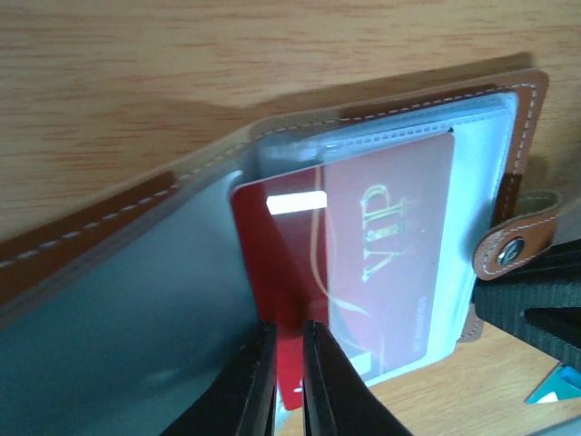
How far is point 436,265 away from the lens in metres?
0.107

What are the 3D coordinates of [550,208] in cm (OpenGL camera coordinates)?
(7.6, 0.2, -10.2)

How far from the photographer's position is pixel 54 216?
77 millimetres

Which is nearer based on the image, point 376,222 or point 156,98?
point 156,98

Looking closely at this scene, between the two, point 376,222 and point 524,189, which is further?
point 524,189

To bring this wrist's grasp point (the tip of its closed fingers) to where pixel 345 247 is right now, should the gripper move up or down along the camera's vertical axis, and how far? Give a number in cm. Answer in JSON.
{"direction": "up", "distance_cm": 2.5}

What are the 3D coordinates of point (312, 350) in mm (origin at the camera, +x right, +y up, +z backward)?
(6, -29, -78)

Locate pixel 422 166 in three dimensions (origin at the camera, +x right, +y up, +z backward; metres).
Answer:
(0.034, 0.012, -0.089)

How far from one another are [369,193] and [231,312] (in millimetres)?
47

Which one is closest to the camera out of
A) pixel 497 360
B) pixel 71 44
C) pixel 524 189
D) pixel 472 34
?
pixel 71 44

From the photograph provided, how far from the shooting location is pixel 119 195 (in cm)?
7.8

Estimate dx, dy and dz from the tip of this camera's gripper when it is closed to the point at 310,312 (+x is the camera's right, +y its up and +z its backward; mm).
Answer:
(6, 7, -3)

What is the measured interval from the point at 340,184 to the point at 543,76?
0.219 ft

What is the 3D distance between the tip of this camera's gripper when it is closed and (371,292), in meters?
0.028

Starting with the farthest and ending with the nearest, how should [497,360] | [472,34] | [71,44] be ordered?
[497,360] > [472,34] > [71,44]

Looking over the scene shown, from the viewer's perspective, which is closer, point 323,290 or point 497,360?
point 323,290

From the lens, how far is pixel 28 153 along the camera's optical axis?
0.069 m

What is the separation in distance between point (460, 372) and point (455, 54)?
0.152m

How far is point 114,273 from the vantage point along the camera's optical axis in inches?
3.20

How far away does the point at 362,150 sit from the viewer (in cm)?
8.0

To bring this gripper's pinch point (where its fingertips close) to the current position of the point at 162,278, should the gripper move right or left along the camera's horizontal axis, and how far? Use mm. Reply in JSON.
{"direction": "left", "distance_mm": 30}

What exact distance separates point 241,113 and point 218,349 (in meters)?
0.063

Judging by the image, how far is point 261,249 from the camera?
0.280ft

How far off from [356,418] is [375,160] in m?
0.054

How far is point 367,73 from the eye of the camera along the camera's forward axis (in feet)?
0.268

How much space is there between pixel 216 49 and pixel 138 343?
0.073m

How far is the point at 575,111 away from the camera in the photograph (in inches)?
4.23
